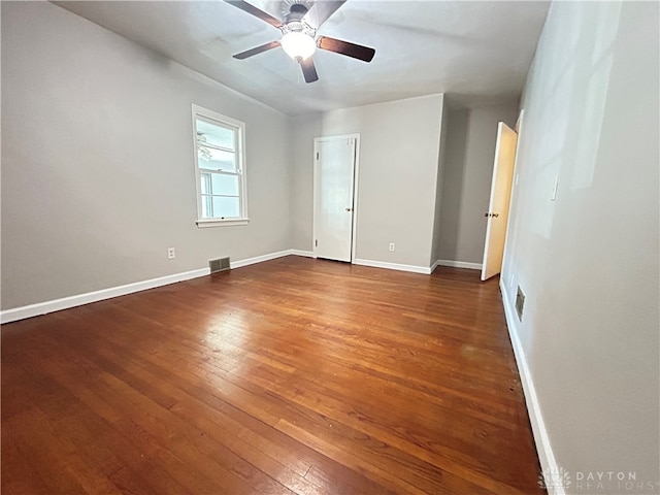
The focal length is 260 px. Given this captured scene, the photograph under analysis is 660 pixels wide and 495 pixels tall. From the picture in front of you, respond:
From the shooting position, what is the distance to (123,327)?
6.75 feet

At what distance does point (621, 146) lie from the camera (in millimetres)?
724

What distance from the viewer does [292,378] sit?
1.50 m

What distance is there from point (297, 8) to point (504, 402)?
2808 mm

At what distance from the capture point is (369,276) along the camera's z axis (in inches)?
146

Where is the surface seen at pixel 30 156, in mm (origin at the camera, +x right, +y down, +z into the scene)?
(-2383, -726, 2092)

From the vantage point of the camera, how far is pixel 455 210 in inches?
175

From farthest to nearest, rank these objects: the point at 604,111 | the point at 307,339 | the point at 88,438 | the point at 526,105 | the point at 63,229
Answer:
the point at 526,105 > the point at 63,229 > the point at 307,339 > the point at 88,438 > the point at 604,111

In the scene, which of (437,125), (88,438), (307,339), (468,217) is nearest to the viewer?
(88,438)

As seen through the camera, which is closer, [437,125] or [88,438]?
[88,438]

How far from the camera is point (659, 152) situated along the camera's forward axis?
0.56 meters

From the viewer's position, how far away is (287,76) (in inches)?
125

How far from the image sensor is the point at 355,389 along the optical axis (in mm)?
1421

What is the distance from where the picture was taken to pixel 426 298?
9.36ft

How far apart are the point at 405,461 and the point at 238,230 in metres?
3.62

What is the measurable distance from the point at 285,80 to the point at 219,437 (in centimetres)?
362

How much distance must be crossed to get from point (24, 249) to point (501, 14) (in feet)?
13.7

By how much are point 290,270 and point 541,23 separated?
363 centimetres

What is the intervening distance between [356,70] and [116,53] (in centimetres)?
237

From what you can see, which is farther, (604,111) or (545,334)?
(545,334)

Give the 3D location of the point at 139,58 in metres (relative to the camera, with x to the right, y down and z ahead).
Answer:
(-1.93, -1.92, 2.67)

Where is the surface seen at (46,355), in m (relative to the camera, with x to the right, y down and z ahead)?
(-1.79, 0.68, 1.67)
